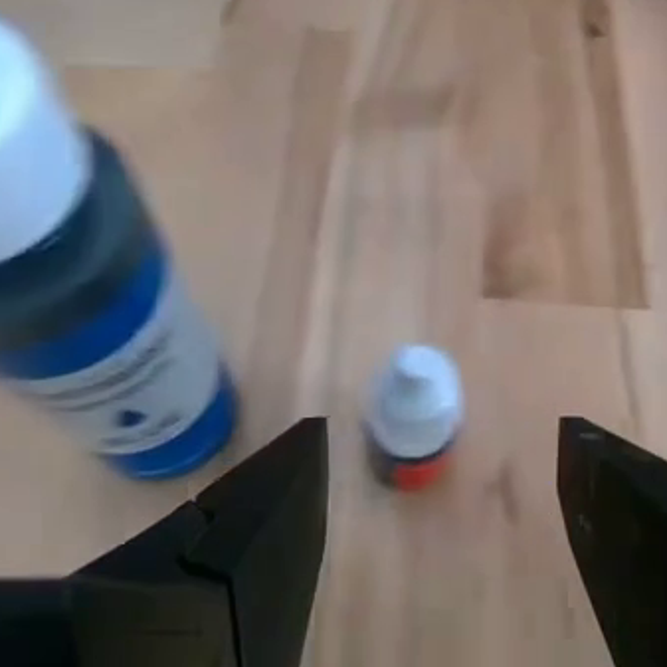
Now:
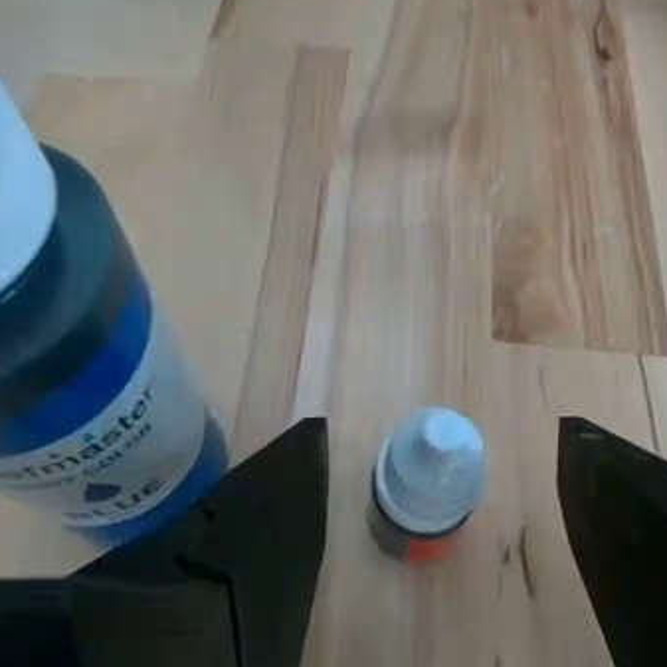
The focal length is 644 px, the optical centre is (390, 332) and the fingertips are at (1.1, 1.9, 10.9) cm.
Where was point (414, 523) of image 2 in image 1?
[403, 449]
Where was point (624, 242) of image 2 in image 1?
[607, 210]
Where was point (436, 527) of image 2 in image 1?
[422, 451]
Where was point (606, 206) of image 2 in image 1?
[591, 177]
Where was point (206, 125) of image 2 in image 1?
[219, 104]
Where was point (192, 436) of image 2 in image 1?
[206, 376]
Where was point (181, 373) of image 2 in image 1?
[197, 317]
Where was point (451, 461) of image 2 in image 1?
[431, 387]
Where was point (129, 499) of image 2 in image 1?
[153, 428]
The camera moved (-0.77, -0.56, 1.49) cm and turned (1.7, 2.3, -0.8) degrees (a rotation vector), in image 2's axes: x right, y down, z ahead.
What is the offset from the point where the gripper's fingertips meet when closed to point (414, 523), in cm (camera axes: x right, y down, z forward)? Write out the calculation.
Match in image 1: (403, 449)
Lens distortion: small
Without the rotation = (403, 449) rotated by (-1.7, -2.3, 0.8) degrees = (375, 469)
Disparity in y = 469 - 523 = -54 px
Pixels from centre = 469 - 332 = 137 px
Depth = (focal length * move down - pixels from centre * move ahead) / disparity = (644 * (-0.56) - 137 * 1.49) / (-54) = (-360.64 - 204.13) / (-54) = -564.77 / (-54) = 10.5 cm
Right of the camera = (x - centre x) * depth / focal length = (414 - 390) * 10.5 / 644 = 0.4 cm
Down from the camera = (y - centre y) * depth / focal length = (523 - 332) * 10.5 / 644 = 3.1 cm
From the fingertips = (right, down, depth) - fingertips = (0.4, 3.1, 10.5) - (1.1, 1.9, 10.9) = (-0.7, 1.2, -0.4) cm
Is that point where the fingertips would close? maybe
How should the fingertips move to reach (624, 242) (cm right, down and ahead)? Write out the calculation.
Match in image 1: (607, 210)
Lens distortion: small
Without the rotation = (607, 210) rotated by (-1.7, -2.3, 0.8) degrees = (579, 234)
Disparity in x = 579 - 624 = -45 px
Pixels from centre = 579 - 390 = 189 px
Depth = (focal length * move right - pixels from centre * move ahead) / disparity = (644 * (-0.77) - 189 * 1.49) / (-45) = (-495.88 - 281.61) / (-45) = -777.49 / (-45) = 17.3 cm
Right of the camera = (x - centre x) * depth / focal length = (624 - 390) * 17.3 / 644 = 6.3 cm
Down from the camera = (y - centre y) * depth / focal length = (242 - 332) * 17.3 / 644 = -2.4 cm
From the fingertips = (right, down, depth) - fingertips = (6.3, -2.4, 17.3) - (1.1, 1.9, 10.9) = (5.2, -4.3, 6.4) cm
Is that point where the fingertips would close? no
